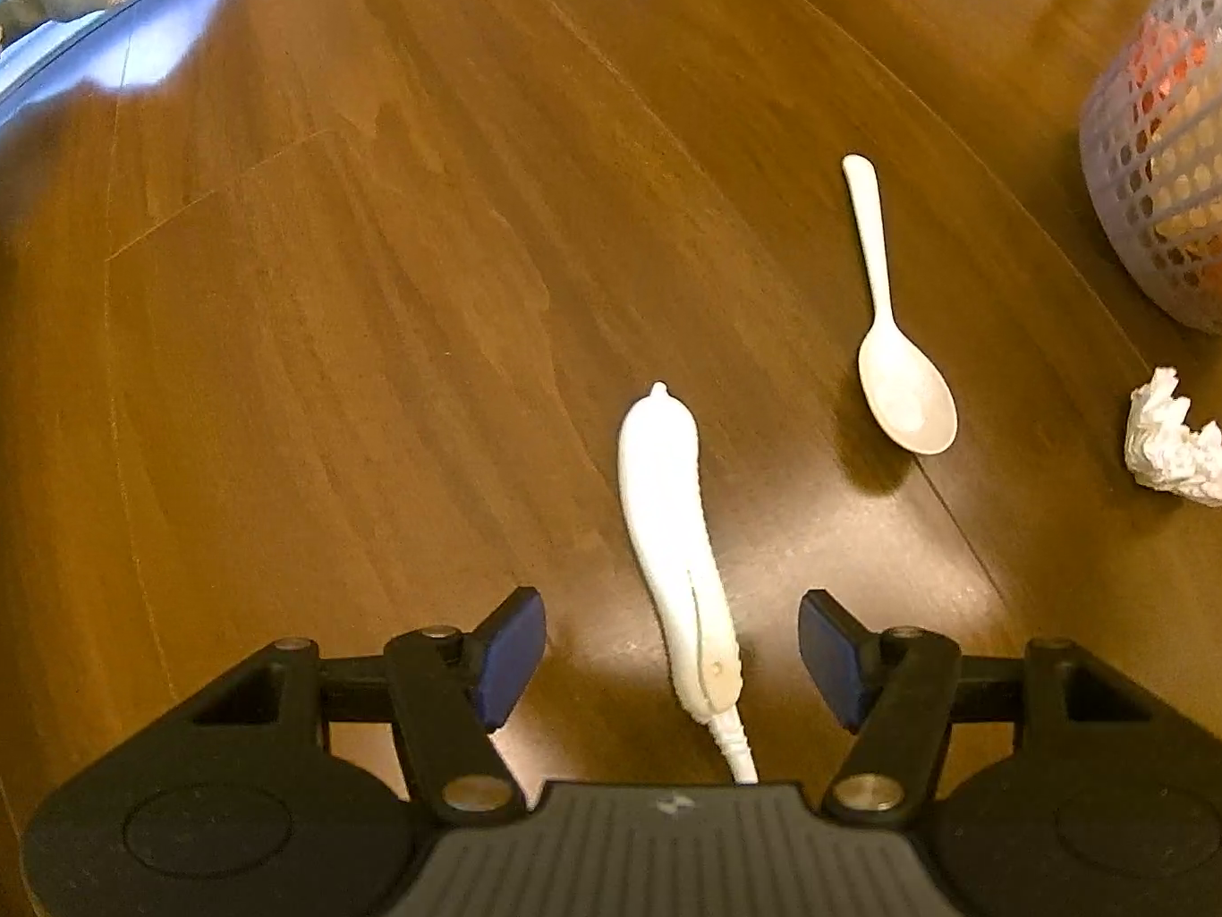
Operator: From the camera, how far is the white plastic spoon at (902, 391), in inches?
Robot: Around 9.2 inches
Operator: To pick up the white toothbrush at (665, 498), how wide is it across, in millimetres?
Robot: Around 23 millimetres
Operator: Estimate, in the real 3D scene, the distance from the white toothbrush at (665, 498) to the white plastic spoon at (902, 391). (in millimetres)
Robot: Around 96 millimetres
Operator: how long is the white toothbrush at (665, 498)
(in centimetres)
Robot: Around 11.2 centimetres
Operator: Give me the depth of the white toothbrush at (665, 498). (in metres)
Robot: Around 0.211 metres
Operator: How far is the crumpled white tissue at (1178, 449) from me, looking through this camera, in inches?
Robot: Around 8.5 inches
